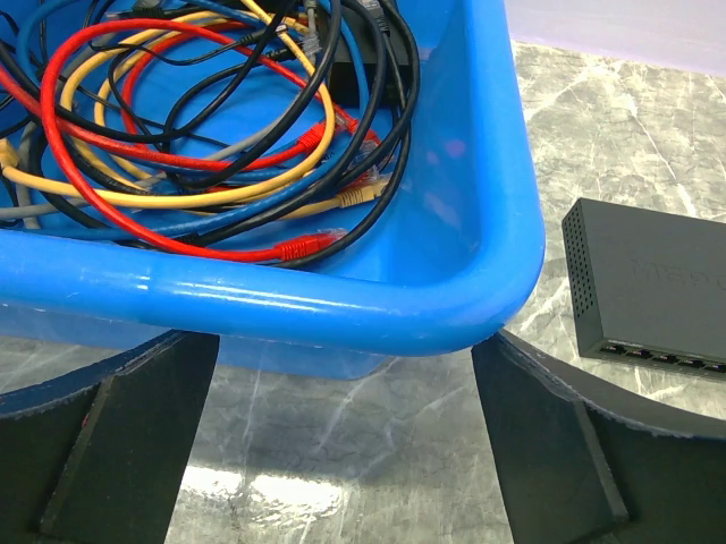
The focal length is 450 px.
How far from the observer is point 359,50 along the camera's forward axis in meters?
0.303

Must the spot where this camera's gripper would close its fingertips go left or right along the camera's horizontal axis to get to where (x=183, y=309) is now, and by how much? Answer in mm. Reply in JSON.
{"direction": "left", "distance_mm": 38}

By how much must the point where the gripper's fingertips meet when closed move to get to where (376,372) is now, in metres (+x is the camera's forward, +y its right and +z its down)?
(0.081, 0.013, 0.033)

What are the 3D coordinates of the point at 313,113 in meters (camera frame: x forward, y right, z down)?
(0.323, -0.035, -0.118)

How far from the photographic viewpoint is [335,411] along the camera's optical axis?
217 millimetres

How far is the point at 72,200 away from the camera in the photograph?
9.46 inches

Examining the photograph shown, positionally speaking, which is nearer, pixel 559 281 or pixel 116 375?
pixel 116 375

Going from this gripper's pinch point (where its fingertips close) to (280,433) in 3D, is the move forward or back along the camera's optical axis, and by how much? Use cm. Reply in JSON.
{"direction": "forward", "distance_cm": 6.0}

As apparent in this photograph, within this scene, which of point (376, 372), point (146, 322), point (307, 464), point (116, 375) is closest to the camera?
point (116, 375)

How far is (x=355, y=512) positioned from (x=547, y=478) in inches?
5.04

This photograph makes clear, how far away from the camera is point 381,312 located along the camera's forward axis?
11.1 centimetres

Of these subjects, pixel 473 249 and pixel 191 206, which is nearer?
pixel 473 249

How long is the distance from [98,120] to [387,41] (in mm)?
200

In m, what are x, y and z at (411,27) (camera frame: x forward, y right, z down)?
(0.321, 0.036, -0.180)

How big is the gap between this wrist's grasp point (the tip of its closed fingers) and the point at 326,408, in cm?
8.4

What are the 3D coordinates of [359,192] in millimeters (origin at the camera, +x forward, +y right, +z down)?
(276, -1, -51)

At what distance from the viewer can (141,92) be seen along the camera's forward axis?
0.323 meters

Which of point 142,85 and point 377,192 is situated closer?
point 377,192

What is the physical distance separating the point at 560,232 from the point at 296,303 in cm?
24.1

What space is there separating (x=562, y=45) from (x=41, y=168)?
450mm

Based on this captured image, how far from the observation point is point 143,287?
0.360 feet

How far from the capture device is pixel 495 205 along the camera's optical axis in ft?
0.447

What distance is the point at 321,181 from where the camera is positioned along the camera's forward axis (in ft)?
0.775

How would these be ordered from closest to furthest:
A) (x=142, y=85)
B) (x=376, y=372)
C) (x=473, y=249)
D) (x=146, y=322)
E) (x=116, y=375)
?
1. (x=116, y=375)
2. (x=146, y=322)
3. (x=473, y=249)
4. (x=376, y=372)
5. (x=142, y=85)

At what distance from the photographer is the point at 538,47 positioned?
0.423m

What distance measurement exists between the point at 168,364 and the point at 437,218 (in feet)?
0.417
